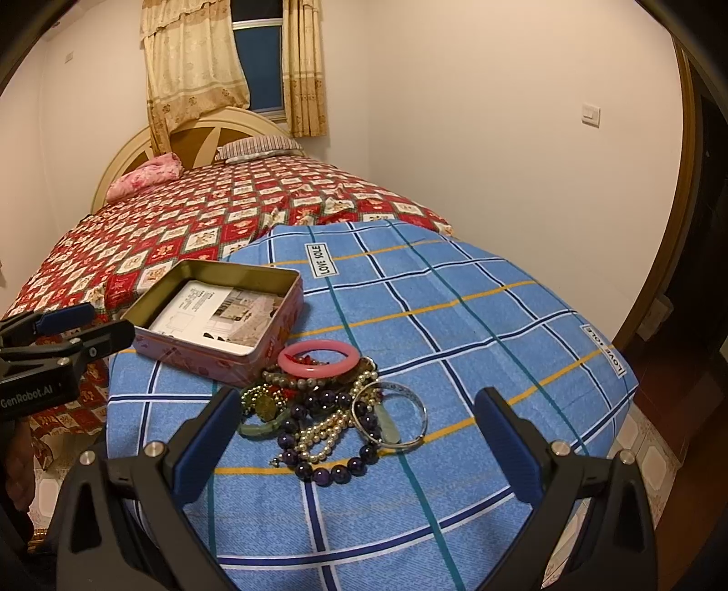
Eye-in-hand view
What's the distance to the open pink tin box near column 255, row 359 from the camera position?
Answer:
23.3 centimeters
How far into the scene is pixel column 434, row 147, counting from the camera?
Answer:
154.1 centimeters
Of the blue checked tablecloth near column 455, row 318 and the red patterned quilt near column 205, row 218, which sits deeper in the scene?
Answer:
the red patterned quilt
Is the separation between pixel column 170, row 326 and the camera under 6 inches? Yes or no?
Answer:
no
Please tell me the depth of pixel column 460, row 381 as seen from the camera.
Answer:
25.2 centimeters
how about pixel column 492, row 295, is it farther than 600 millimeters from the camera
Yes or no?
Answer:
no
